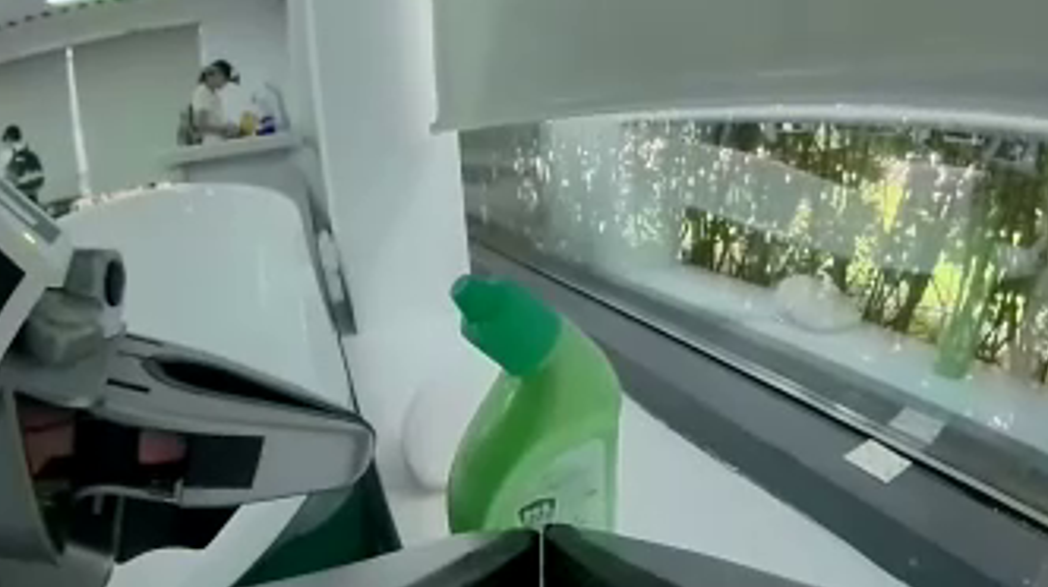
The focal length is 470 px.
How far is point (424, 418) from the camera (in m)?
0.433
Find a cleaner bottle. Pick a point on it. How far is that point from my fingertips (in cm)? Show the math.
Where the fingertips would meet: pixel (505, 514), depth ≈ 10.7 cm
Cleaner bottle: pixel (535, 408), depth ≈ 18.9 cm
Forward = object depth - fingertip depth = 18.9 - 10.7 = 8.2 cm
Right of the fingertips ≈ 0.7 cm
Down from the fingertips ≈ -0.5 cm
Distance = √(forward² + right² + down²) = √(8.2² + 0.7² + (-0.5)²) = 8.2 cm
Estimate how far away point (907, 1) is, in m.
0.139
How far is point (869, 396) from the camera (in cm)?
41.0
